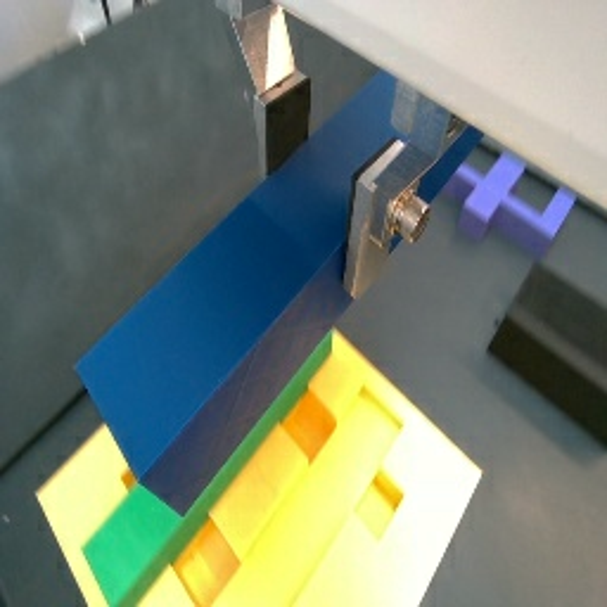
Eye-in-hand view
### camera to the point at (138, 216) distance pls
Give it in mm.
380 millimetres.

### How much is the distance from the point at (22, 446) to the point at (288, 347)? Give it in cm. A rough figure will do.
32 centimetres.

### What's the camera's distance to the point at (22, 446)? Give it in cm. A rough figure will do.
33 centimetres.

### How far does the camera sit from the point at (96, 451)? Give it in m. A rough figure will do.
0.28 metres.

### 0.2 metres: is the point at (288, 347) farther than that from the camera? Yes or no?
No.

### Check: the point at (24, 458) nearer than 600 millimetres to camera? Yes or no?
Yes.

